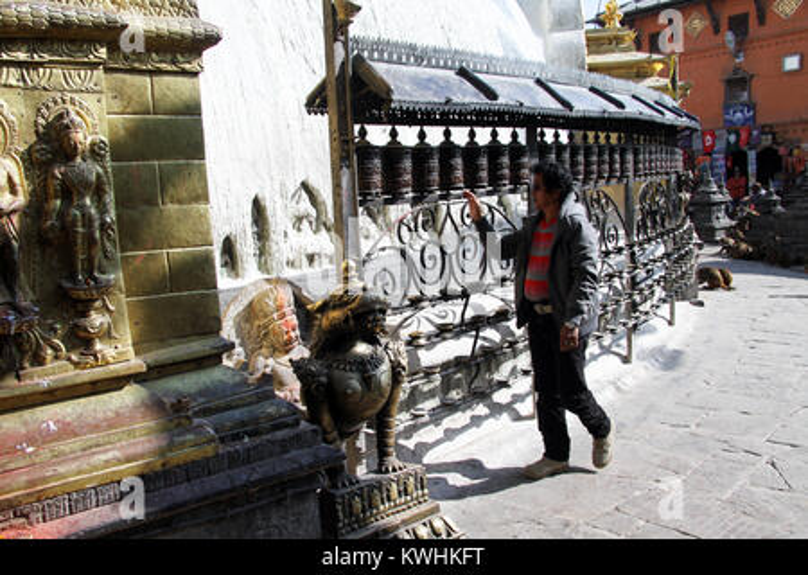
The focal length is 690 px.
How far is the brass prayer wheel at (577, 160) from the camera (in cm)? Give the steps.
Endpoints: (576, 143), (576, 182)
Actual span ≈ 35.7 cm
Span in the image = 182 - 143 = 39 px
Depth = focal length × actual span / span in the image = 690 × 35.7 / 39 = 631.6 cm
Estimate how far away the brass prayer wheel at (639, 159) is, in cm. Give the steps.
Endpoints: (638, 144), (639, 178)
Actual span ≈ 36.8 cm
Span in the image = √((639 - 638)² + (178 - 144)²) = 34 px
Depth = focal length × actual span / span in the image = 690 × 36.8 / 34 = 746.8 cm
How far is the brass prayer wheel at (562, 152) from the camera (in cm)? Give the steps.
Endpoints: (560, 131), (562, 167)
Actual span ≈ 31.0 cm
Span in the image = √((562 - 560)² + (167 - 131)²) = 36 px
Depth = focal length × actual span / span in the image = 690 × 31.0 / 36 = 594.2 cm
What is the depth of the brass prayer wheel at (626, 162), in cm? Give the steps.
Endpoints: (626, 145), (628, 179)
Actual span ≈ 35.8 cm
Span in the image = √((628 - 626)² + (179 - 145)²) = 34 px
Depth = focal length × actual span / span in the image = 690 × 35.8 / 34 = 726.5 cm
